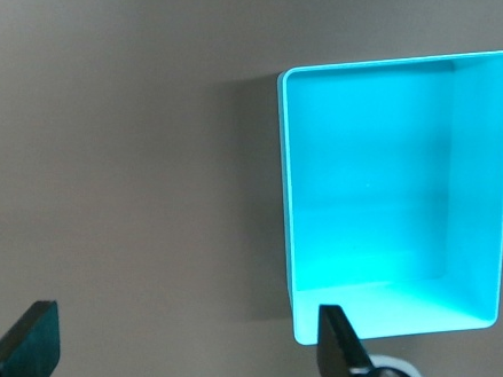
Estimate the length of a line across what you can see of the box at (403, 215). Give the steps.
Actual span ≈ 30.9 cm
Opposite edges: (396, 60), (410, 334)
Apparent span = sqrt((410 - 396)^2 + (334 - 60)^2) = 274 px
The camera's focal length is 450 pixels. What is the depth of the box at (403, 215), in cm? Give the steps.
Depth = focal length * actual span / apparent span = 450 * 30.9 / 274 = 50.7 cm
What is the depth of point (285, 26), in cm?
48.4
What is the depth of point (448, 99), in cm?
51.7
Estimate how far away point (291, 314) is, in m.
0.569
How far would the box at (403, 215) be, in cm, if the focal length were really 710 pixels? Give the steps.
Depth = focal length * actual span / apparent span = 710 * 30.9 / 274 = 80.1 cm
